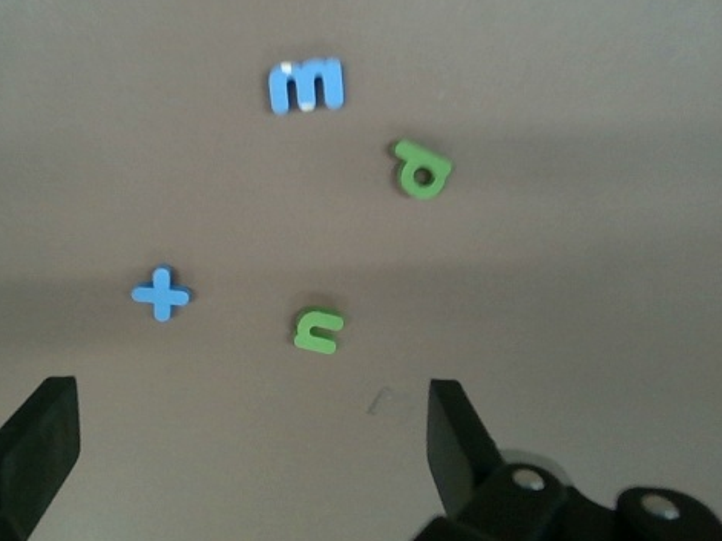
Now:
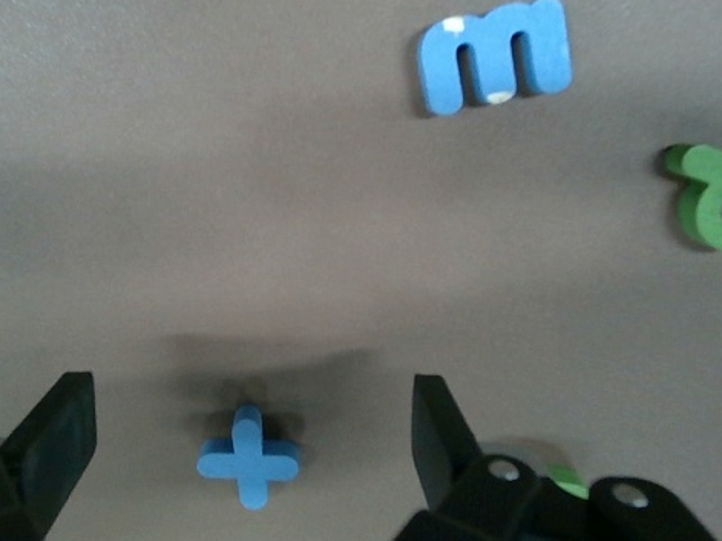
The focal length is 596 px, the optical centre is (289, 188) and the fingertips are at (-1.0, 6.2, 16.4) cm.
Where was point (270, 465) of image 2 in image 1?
[173, 296]
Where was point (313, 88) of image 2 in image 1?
[213, 93]
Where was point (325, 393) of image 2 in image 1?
[207, 259]
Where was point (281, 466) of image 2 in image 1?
[179, 297]
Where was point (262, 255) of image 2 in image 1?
[179, 180]
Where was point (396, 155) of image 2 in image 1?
[253, 133]
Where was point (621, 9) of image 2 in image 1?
[371, 68]
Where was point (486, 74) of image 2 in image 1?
[301, 95]
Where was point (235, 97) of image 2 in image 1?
[171, 93]
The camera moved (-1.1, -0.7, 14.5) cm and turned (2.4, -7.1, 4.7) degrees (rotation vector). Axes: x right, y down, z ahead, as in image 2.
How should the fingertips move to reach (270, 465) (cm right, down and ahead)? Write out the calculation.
Same point in image 1: (173, 296)
Lens distortion: small
Corrected for the turn = (173, 296) rotated by (-2.4, 7.1, -4.7) degrees = (258, 326)
Shift in y = 326 - 465 = -139 px
Pixels from centre = 326 - 188 = 138 px
Depth = (focal length × move down - pixels from centre × move ahead) / shift = (596 × (-0.7) - 138 × 14.5) / (-139) = (-417.2 - 2001) / (-139) = -2418.2 / (-139) = 17.4 cm
Right of the camera = (x - centre x) × depth / focal length = (270 - 289) × 17.4 / 596 = -0.6 cm
Down from the camera = (y - centre y) × depth / focal length = (465 - 188) × 17.4 / 596 = 8.1 cm
Offset = (right, down, depth) - fingertips = (-0.6, 8.1, 17.4) - (-1.0, 6.2, 16.4) = (0.4, 1.9, 1.0) cm
Between the fingers? no
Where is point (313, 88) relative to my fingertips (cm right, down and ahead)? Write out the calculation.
Same point in image 1: (213, 93)
Lens distortion: small
Corrected for the turn = (213, 93) rotated by (-2.4, 7.1, -4.7) degrees = (281, 123)
Shift in y = 123 - 88 = 35 px
Pixels from centre = 123 - 188 = -65 px
Depth = (focal length × move down - pixels from centre × move ahead) / shift = (596 × (-0.7) - (-65) × 14.5) / 35 = (-417.2 - (-942.5)) / 35 = 525.3 / 35 = 15.0 cm
Right of the camera = (x - centre x) × depth / focal length = (313 - 289) × 15.0 / 596 = 0.6 cm
Down from the camera = (y - centre y) × depth / focal length = (88 - 188) × 15.0 / 596 = -2.5 cm
Offset = (right, down, depth) - fingertips = (0.6, -2.5, 15.0) - (-1.0, 6.2, 16.4) = (1.6, -8.7, -1.4) cm
Between the fingers? no
